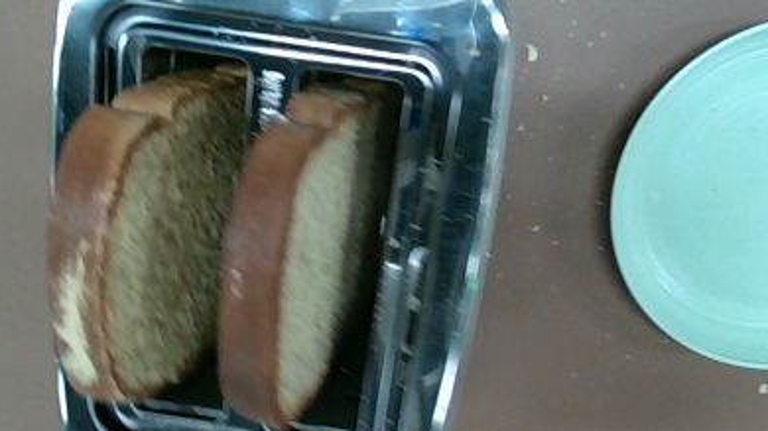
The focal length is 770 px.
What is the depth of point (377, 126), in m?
0.26
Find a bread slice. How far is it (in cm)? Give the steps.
Location: (146, 166)
Edge pixels: (113, 400), (162, 79)
Size in pixels = √((162 - 113)² + (400 - 79)²) = 325 px
True size ≈ 10.4 cm
Distance = focal length × true size / size in pixels = 770 × 10.4 / 325 = 24.6 cm
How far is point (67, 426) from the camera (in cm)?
29.5
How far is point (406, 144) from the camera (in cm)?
25.4
